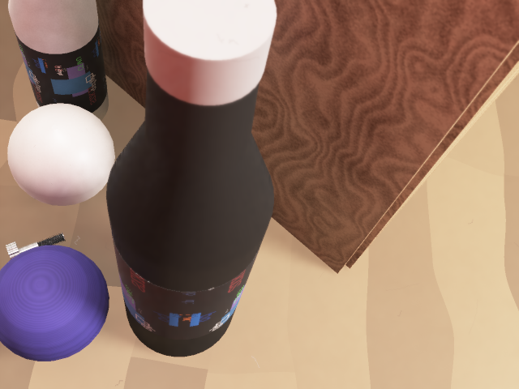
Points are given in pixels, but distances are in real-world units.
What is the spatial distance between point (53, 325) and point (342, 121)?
15.9 cm

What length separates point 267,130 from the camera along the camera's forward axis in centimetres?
31.0

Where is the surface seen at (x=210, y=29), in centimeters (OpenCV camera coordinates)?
(-1.1, -3.6, 13.5)

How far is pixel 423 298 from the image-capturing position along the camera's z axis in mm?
364

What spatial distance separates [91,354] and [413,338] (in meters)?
0.18

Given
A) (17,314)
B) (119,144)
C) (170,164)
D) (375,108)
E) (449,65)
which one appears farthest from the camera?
(119,144)

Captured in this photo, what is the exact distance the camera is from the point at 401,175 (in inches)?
10.22

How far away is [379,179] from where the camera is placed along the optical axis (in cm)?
27.3

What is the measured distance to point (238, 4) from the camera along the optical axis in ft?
0.46

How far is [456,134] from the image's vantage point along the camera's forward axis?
233 millimetres

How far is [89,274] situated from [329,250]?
0.13m

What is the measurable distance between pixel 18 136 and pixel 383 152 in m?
0.19

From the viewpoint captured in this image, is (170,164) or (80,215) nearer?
(170,164)

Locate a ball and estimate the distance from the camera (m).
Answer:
[51,303], 0.277 m

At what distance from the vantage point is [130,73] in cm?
37.5

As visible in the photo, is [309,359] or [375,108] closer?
[375,108]

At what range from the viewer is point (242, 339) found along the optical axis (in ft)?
1.11

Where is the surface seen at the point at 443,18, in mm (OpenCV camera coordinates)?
(58, -55, 193)
